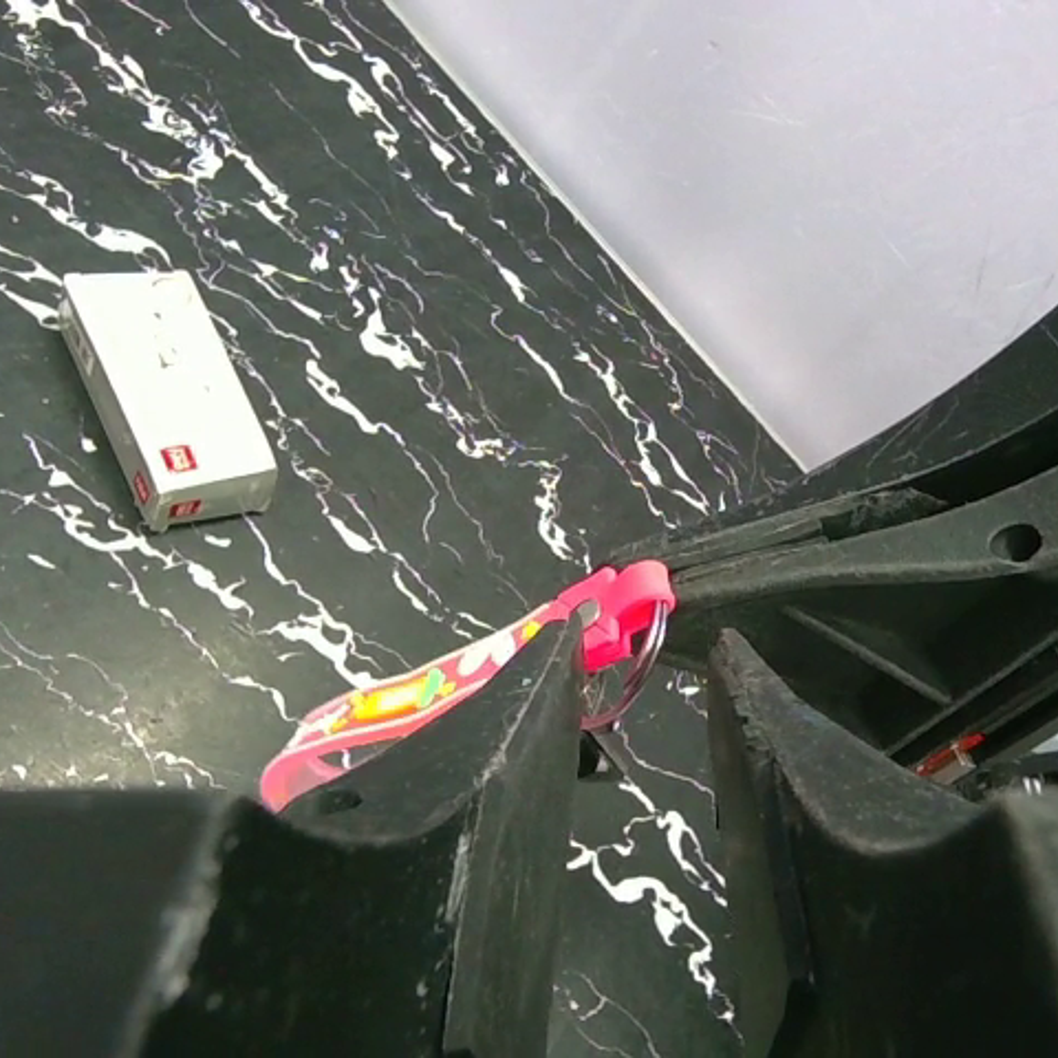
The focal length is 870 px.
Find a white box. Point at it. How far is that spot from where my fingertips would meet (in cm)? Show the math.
Where the fingertips would meet: pixel (641, 644), depth ≈ 14.9 cm
White box: pixel (186, 430), depth ≈ 37.6 cm
Forward = object depth - fingertip depth = 37.6 - 14.9 = 22.7 cm
Right of the fingertips ≈ -20.2 cm
Down from the fingertips ≈ -6.4 cm
Straight-line distance = sqrt(forward^2 + right^2 + down^2) = sqrt(22.7^2 + (-20.2)^2 + (-6.4)^2) = 31.1 cm
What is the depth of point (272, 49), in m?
0.554
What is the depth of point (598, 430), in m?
0.587
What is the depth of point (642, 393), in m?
0.633
